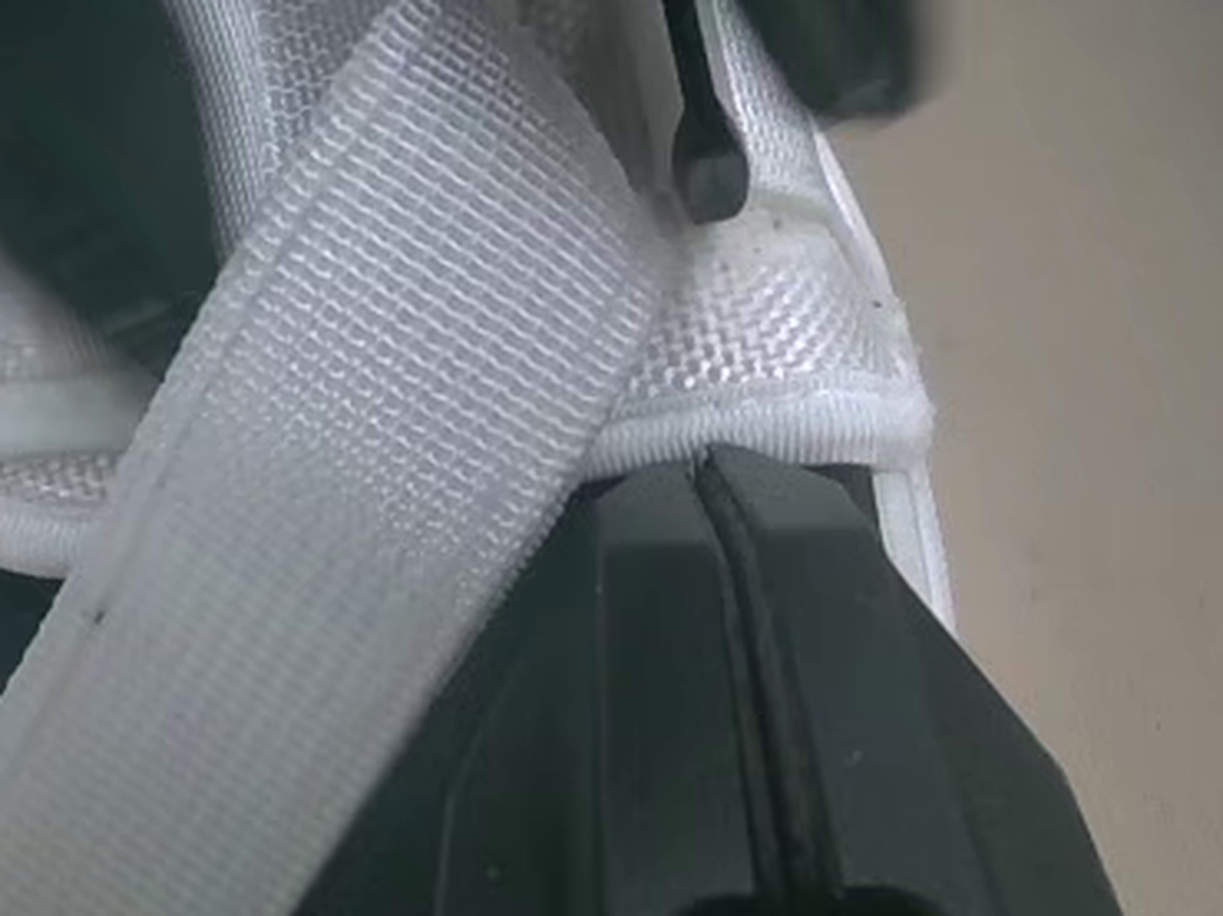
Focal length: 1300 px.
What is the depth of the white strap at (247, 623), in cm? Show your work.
Real size ≈ 2.2 cm
Endpoints: (98, 535), (413, 722)
Apparent size = √((413 − 98)² + (722 − 535)²) = 366 px
Depth = focal length × real size ÷ apparent size = 1300 × 2.2 ÷ 366 = 7.8 cm
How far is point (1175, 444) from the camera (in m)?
0.140
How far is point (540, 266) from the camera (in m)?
0.081
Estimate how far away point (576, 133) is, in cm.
8.6
